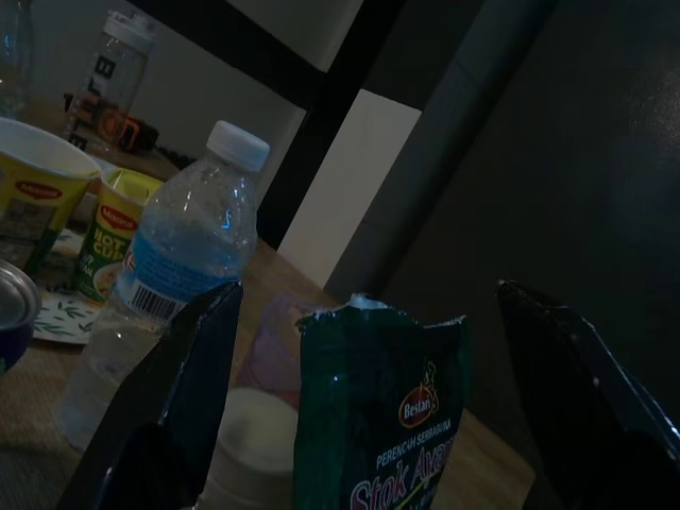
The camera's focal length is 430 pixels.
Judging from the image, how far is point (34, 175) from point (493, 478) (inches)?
19.8
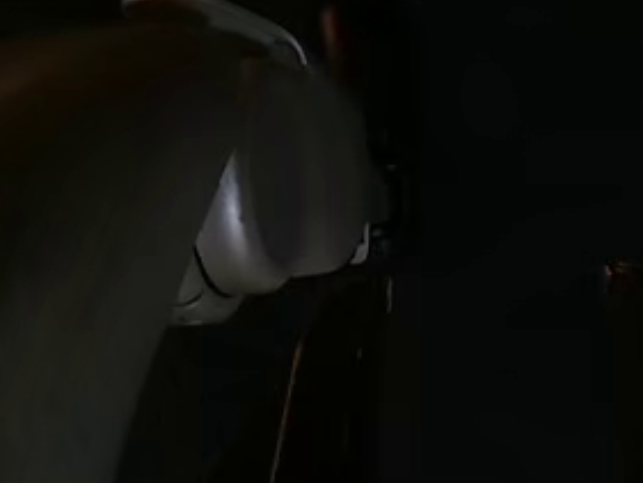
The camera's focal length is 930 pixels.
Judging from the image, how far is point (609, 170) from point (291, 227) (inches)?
14.1
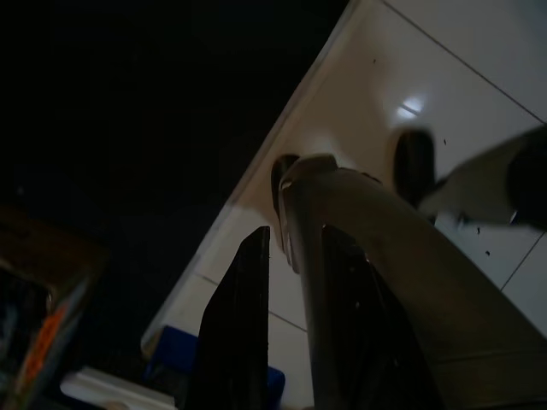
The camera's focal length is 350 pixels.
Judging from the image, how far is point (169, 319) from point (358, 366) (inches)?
26.8
